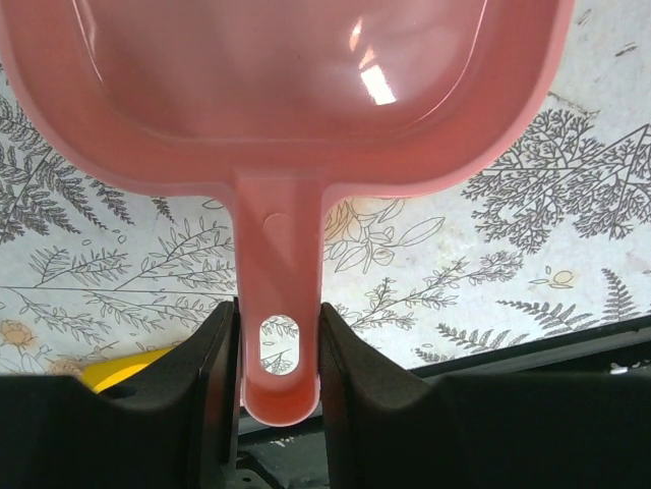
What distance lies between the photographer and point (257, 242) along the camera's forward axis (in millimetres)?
119

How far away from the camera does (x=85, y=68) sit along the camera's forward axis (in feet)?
0.419

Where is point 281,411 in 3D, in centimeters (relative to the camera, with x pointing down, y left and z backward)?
(5.4, 1.5, -13.9)

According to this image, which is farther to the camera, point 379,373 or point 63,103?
point 63,103

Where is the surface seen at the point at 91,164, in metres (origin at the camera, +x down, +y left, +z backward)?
(-0.021, 0.061, -0.109)

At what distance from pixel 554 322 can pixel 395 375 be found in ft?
0.531

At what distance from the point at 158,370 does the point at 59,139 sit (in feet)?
0.220

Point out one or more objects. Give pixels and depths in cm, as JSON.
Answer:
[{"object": "dustpan", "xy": [291, 122], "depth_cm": 14.8}]

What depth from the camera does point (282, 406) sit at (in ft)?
0.458

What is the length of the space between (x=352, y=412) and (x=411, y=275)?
138mm

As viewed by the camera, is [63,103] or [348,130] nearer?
[63,103]

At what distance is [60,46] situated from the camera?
11.7cm

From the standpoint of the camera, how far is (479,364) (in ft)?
0.763

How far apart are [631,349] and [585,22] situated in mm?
168

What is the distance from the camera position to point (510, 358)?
23.1cm

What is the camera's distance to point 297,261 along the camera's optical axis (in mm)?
123

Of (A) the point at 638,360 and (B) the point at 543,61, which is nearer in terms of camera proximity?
(B) the point at 543,61

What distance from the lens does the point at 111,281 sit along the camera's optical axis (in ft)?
0.642
